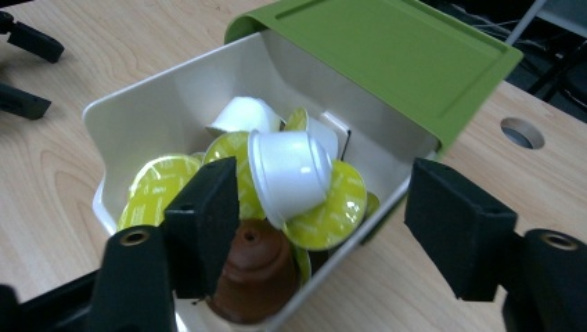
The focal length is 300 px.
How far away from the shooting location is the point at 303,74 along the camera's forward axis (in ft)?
0.683

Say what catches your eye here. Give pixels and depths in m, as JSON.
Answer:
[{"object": "brown capsule", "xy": [255, 266], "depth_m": 0.135}, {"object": "white capsule", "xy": [290, 172], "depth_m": 0.140}]

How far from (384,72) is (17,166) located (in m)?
0.294

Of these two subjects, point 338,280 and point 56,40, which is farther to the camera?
point 56,40

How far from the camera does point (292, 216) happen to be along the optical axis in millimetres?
153

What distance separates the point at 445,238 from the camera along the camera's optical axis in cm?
8.0

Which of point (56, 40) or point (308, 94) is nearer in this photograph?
point (308, 94)

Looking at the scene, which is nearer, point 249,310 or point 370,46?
point 249,310

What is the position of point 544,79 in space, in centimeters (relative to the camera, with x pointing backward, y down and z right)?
(-84.3, -24.3, 71.0)

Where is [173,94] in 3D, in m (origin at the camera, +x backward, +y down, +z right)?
(-0.176, -0.042, -0.070)

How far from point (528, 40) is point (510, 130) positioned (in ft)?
5.993

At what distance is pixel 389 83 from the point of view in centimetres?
16.4

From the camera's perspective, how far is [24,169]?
0.806 ft

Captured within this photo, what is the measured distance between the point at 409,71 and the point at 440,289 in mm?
165

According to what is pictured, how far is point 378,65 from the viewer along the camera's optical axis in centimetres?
17.3

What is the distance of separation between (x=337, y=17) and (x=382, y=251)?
178 mm

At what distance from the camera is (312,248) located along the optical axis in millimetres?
154

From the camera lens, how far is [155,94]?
0.168 metres
